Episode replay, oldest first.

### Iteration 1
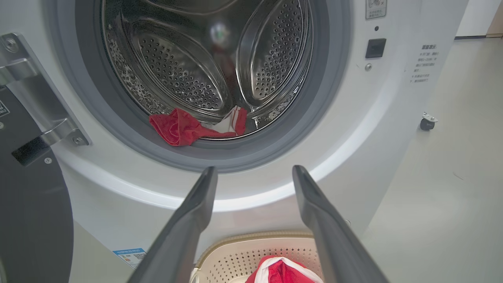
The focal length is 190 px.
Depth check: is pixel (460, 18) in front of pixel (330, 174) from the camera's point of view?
yes
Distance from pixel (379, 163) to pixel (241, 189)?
249 mm
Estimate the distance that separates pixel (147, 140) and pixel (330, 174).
303 mm
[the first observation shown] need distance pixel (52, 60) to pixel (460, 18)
470 mm

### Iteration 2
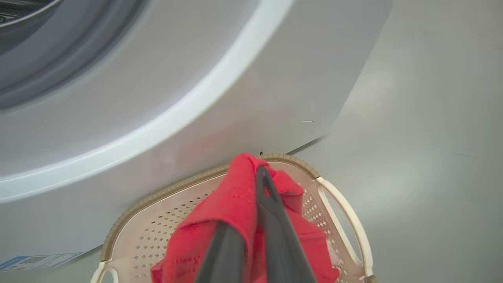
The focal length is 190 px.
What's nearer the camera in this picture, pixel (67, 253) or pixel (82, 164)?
pixel (82, 164)
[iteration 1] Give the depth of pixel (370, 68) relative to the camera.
245 mm

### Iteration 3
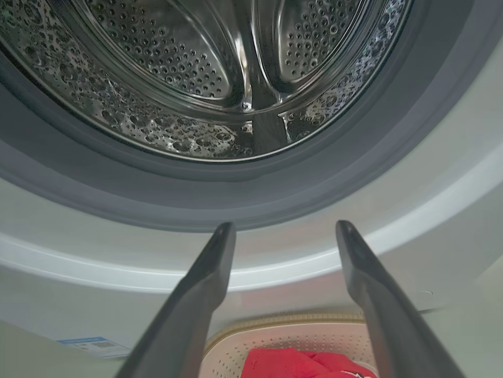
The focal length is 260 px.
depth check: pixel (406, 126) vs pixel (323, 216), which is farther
pixel (323, 216)
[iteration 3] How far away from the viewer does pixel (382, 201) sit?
212 mm
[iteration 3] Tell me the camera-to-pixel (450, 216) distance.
216 mm
